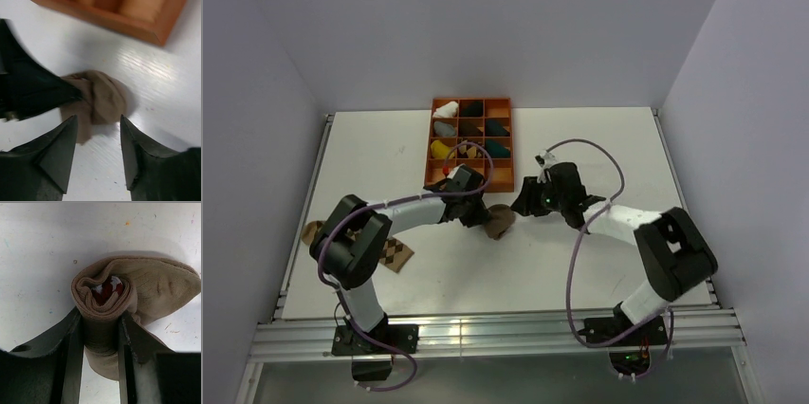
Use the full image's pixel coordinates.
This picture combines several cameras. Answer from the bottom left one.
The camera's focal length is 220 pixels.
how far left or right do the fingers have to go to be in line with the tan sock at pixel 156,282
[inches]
Right: 1.6 inches.
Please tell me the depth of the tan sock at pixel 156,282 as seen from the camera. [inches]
6.6 inches.
